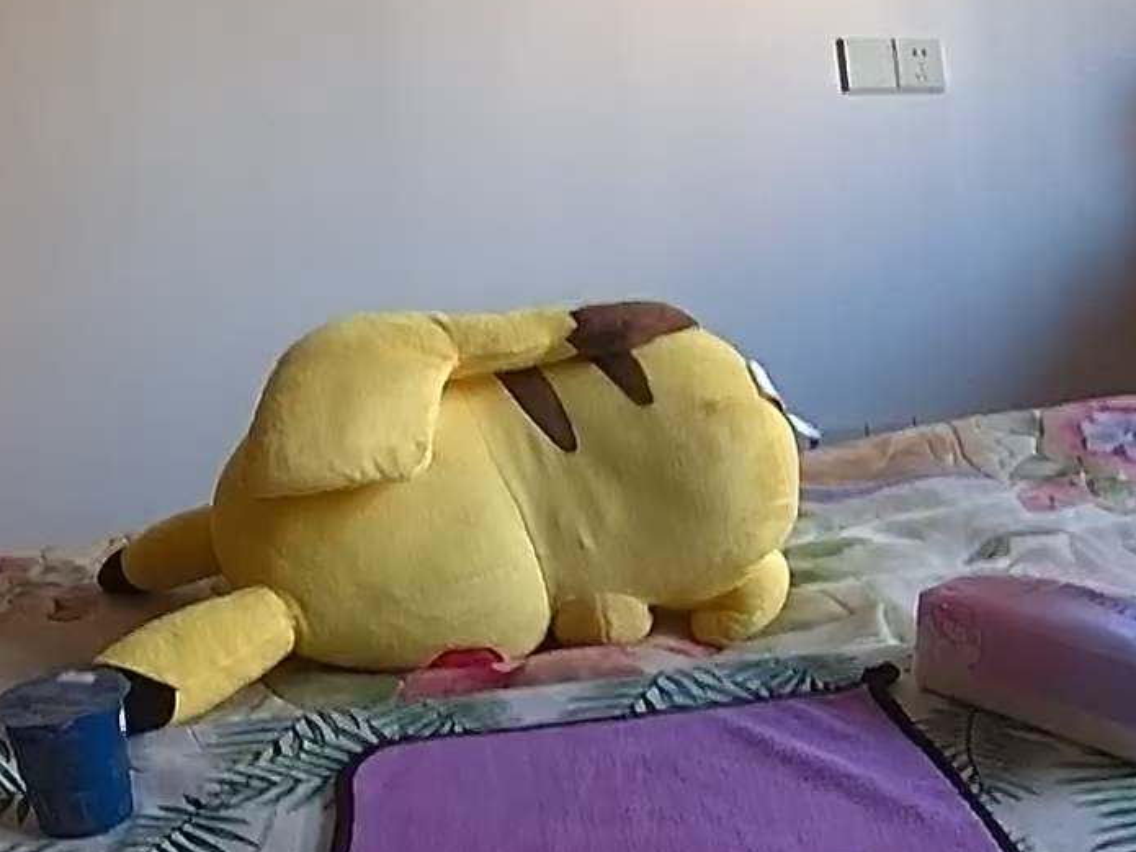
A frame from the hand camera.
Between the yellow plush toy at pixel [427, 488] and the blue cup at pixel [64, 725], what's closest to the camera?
Should be the blue cup.
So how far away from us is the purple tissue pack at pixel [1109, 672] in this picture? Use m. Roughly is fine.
That's 0.50 m.
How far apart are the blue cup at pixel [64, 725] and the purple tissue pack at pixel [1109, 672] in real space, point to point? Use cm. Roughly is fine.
They're about 48 cm apart.
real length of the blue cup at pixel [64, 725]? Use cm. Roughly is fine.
I make the blue cup at pixel [64, 725] about 8 cm.
